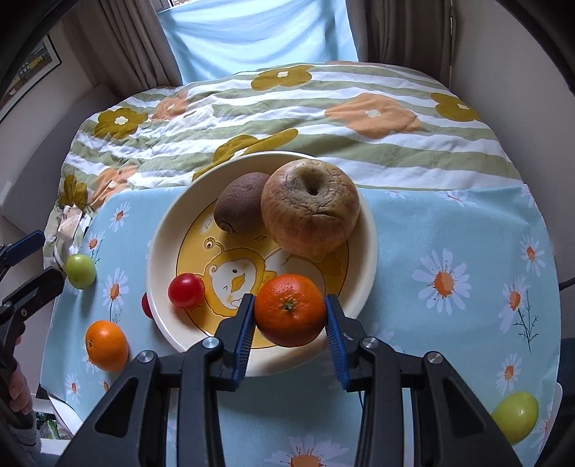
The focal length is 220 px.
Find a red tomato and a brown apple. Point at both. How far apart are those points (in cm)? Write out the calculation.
Red tomato: pixel (186, 291), depth ≈ 16.2 cm
Brown apple: pixel (310, 201), depth ≈ 13.4 cm
Difference in the image plane ≈ 11.5 cm
Depth difference = 16.2 - 13.4 = 2.8 cm
Distance = √(difference in the image plane² + depth difference²) = √(11.5² + 2.8²) = 11.8 cm
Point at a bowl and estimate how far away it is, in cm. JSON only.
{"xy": [234, 265], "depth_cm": 19.3}
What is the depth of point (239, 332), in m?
0.083
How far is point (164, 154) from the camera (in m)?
0.668
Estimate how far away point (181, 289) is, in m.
0.162
